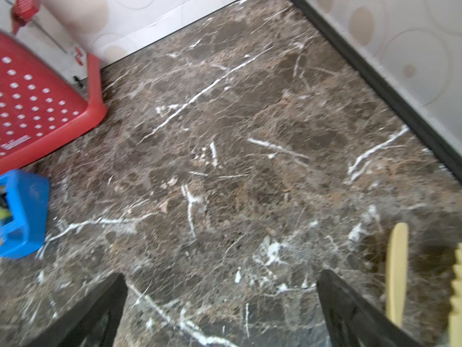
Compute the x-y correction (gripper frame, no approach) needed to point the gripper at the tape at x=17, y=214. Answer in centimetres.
29.9 left / 9.4 down

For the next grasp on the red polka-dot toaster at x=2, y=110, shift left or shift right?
left

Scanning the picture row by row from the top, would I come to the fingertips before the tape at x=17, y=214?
no

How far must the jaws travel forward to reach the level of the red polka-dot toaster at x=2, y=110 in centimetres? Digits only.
21.7

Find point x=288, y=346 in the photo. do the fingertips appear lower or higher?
higher

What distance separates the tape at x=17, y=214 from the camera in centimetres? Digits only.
28.5

